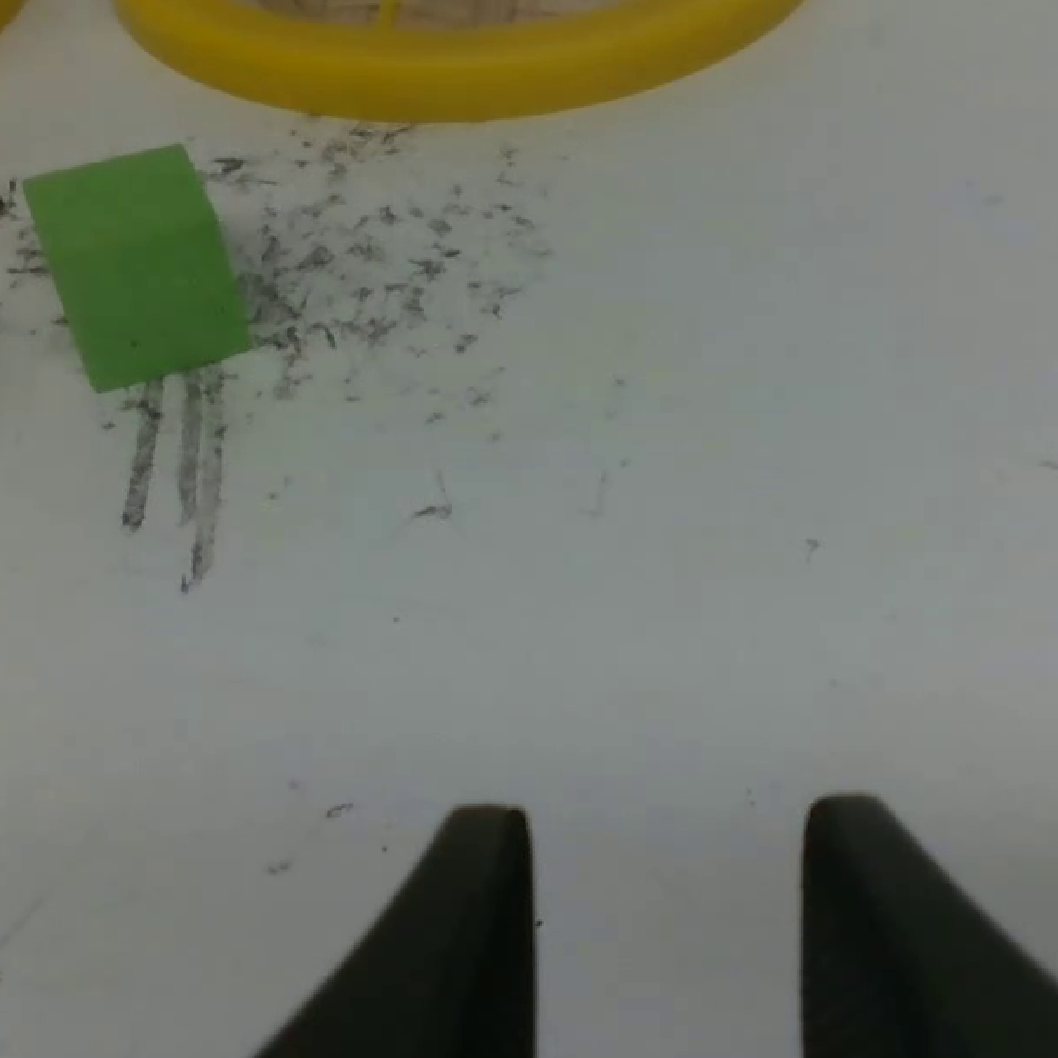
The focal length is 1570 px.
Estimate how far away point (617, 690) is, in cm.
27.4
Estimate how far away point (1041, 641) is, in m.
0.28
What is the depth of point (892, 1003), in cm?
8.7
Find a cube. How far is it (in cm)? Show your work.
Location: (125, 224)
Edges: (105, 160), (175, 371)
Span in pixels = √((175 − 105)² + (371 − 160)²) = 222 px
Real span ≈ 4.7 cm
Depth = focal length × real span ÷ span in pixels = 1570 × 4.7 ÷ 222 = 33.2 cm
